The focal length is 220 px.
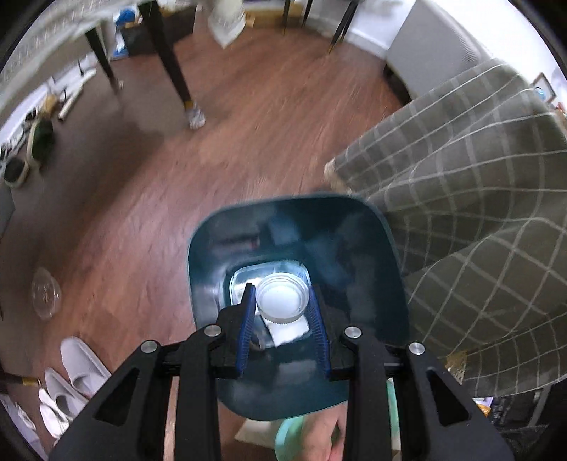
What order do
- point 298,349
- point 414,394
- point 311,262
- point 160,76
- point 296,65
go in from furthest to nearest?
1. point 296,65
2. point 160,76
3. point 311,262
4. point 298,349
5. point 414,394

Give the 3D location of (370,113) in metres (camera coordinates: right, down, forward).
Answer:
(0.366, -0.499, 0.743)

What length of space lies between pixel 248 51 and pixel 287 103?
0.471 meters

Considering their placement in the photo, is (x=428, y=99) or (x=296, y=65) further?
(x=296, y=65)

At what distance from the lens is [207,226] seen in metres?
0.211

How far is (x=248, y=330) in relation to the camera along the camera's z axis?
9.1 cm

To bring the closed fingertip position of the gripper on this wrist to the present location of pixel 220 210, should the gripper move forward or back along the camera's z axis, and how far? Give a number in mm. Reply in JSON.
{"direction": "forward", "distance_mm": 75}

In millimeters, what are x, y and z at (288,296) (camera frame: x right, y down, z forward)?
(4, 36, 123)

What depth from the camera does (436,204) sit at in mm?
209

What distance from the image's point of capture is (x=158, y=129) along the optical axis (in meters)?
0.546

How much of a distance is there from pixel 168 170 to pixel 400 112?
1.792 ft

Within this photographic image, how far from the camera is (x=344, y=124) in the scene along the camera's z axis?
683mm

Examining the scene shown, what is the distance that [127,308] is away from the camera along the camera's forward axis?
391 millimetres

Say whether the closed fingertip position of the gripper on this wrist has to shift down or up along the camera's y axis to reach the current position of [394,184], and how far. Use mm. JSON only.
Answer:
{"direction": "up", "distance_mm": 96}

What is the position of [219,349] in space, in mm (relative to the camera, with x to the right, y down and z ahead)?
(-23, 43, 72)

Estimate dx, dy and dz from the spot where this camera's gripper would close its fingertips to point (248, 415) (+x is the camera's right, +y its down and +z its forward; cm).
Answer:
(-3.1, 13.4, 1.9)

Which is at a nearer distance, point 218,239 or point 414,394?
point 414,394

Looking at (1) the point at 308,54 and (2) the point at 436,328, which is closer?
(2) the point at 436,328

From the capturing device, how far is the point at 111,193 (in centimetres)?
46.0

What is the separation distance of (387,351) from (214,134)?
0.650 meters

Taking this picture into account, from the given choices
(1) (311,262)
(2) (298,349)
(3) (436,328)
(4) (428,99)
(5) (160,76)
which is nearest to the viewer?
(3) (436,328)

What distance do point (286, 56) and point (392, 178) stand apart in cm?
91.7

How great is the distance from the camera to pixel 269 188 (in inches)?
21.57

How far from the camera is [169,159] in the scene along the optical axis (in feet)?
1.711

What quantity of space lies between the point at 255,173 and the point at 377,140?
336 mm

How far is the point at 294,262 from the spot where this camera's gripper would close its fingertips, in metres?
0.354

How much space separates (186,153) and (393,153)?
513 mm
